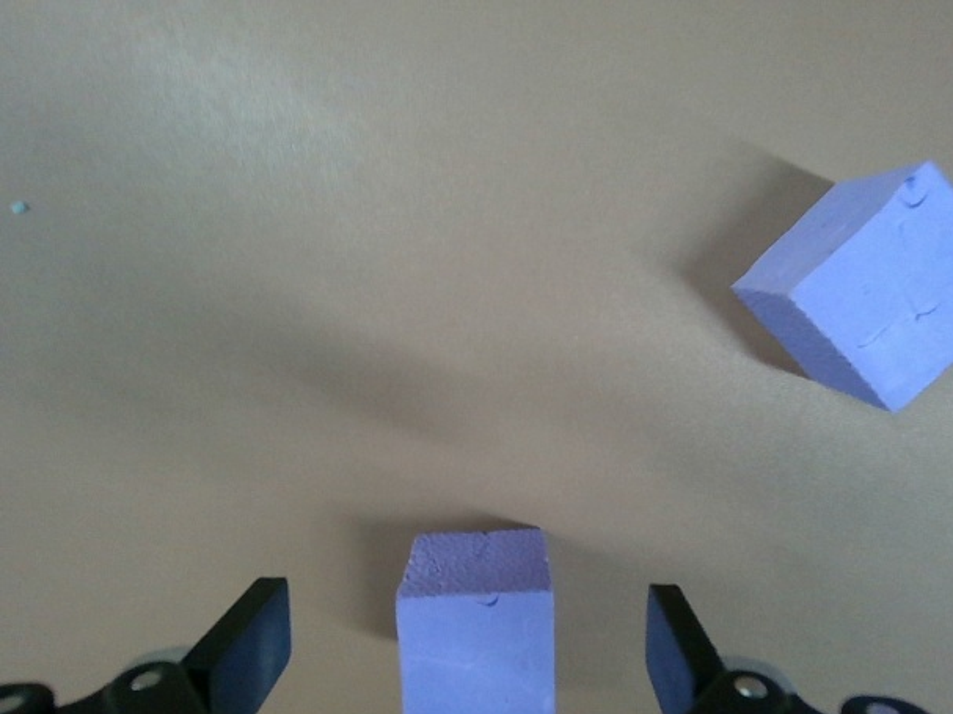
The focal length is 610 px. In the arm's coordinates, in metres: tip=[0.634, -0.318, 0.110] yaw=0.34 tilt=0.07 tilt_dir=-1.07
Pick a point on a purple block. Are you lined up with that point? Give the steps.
Purple block: at (881, 286)
Going straight down, the gripper lands at: (481, 479)
Offset right in the image ≈ 0.139 m
Offset up in the image ≈ 0.084 m
Image right, in the arm's axes = (cos(yaw), sin(yaw)) = (cos(0.34), sin(0.34)) = (0.943, 0.333)
Image up, in the arm's axes = (-sin(yaw), cos(yaw)) = (-0.333, 0.943)
Move = offset right * image right + offset up * image up = 0.139 * (0.943, 0.333) + 0.084 * (-0.333, 0.943) = (0.103, 0.125) m
Target = tip + move = (0.634, -0.318) + (0.103, 0.125) = (0.737, -0.193) m
Length of the move = sqrt(0.103^2 + 0.125^2) = 0.162 m
Lined up (within 0.02 m)? 0.162 >= 0.02, so no
